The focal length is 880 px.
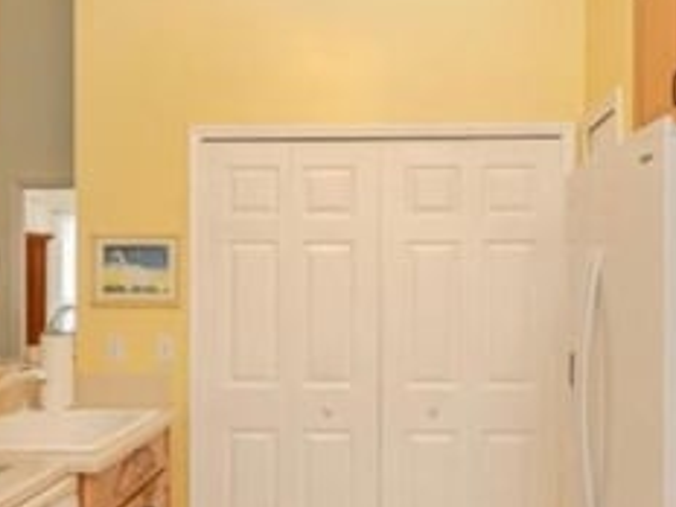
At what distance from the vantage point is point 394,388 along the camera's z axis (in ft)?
12.0

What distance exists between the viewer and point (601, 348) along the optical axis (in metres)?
2.34

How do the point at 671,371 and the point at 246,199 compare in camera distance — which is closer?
the point at 671,371

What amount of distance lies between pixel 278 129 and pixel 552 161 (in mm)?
1145

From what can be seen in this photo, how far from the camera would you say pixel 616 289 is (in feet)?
7.37

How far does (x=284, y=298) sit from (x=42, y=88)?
2394 mm

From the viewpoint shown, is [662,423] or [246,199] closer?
[662,423]

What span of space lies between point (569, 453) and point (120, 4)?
2.57 meters

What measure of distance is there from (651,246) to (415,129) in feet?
5.84

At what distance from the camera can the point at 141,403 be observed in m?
3.64

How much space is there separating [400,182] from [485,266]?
1.63 feet

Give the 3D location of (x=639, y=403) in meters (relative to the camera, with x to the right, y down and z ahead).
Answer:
(0.72, 0.36, 2.09)

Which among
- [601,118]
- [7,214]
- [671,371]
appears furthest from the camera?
[7,214]

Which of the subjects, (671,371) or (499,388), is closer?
(671,371)

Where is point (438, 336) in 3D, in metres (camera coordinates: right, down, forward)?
(0.42, 0.35, 3.66)

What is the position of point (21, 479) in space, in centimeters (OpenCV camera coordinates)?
(-75, 54, 207)

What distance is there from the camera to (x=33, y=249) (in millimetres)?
4126

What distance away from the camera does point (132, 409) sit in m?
3.60

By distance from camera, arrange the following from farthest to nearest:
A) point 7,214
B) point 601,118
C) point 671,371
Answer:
point 7,214
point 601,118
point 671,371

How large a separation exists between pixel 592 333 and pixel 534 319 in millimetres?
1250

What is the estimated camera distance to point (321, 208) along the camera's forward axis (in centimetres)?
369

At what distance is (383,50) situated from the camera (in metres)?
3.73

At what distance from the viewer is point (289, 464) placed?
3676mm
